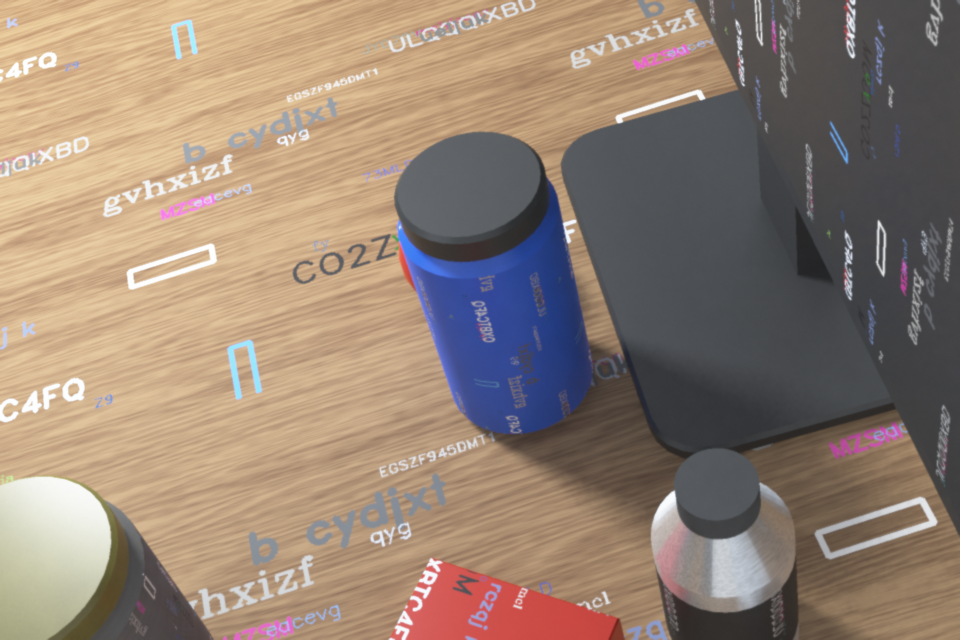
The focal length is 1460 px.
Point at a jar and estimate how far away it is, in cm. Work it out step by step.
Pixel: (495, 280)
Edges: (422, 307), (570, 258)
Apparent size = √((570 - 422)² + (307 - 258)²) = 156 px
Actual size ≈ 6.7 cm
Distance = focal length · actual size / apparent size = 1460 · 6.7 / 156 = 62.7 cm
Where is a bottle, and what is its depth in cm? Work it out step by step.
Pixel: (725, 553)
Edges: (652, 548), (794, 542)
Apparent size = √((794 - 652)² + (548 - 542)²) = 142 px
Actual size ≈ 5.1 cm
Distance = focal length · actual size / apparent size = 1460 · 5.1 / 142 = 52.4 cm
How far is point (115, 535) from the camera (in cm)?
54.4
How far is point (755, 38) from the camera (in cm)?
60.2
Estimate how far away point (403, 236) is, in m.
0.610
